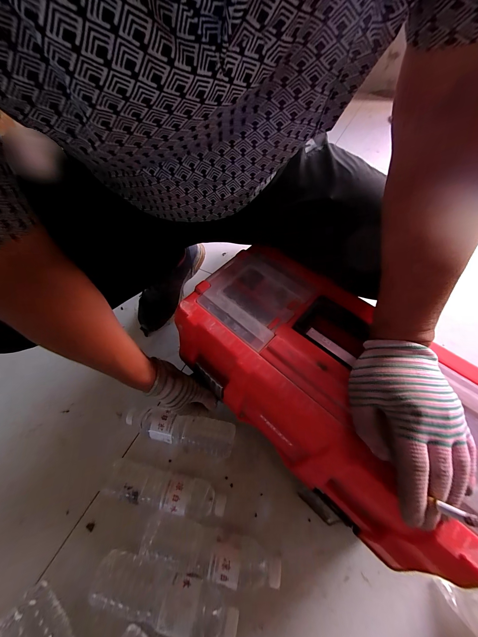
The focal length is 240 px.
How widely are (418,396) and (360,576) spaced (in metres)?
0.369

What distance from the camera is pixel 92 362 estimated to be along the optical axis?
1.005ft

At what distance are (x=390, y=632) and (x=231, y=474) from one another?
11.99 inches

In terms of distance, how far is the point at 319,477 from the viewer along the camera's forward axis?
31.7cm

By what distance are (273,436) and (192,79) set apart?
39.9cm

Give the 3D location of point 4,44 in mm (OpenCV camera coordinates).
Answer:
(-117, -137, 118)

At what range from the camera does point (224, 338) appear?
33.5cm

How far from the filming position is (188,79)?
139 mm

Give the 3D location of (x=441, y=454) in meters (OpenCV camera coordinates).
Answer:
(0.179, 0.121, 0.211)

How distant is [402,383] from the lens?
9.25 inches

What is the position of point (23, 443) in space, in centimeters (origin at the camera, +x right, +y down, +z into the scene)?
(-44.5, 25.8, 49.0)

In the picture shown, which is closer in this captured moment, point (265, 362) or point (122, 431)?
point (265, 362)

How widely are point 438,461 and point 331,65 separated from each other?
32.7cm

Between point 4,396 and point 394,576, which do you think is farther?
point 4,396

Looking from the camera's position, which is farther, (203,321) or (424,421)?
(203,321)

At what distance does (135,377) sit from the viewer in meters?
0.348

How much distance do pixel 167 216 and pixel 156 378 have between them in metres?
0.239

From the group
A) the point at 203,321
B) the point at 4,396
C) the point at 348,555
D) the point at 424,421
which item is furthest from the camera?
the point at 4,396

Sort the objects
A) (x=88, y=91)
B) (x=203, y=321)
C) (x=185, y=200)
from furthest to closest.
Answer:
(x=203, y=321) → (x=185, y=200) → (x=88, y=91)

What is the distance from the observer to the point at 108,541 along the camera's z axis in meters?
0.412

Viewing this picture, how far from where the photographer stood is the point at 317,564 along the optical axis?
0.386m

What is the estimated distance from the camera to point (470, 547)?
21.4 cm

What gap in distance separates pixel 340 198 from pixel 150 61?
0.262m
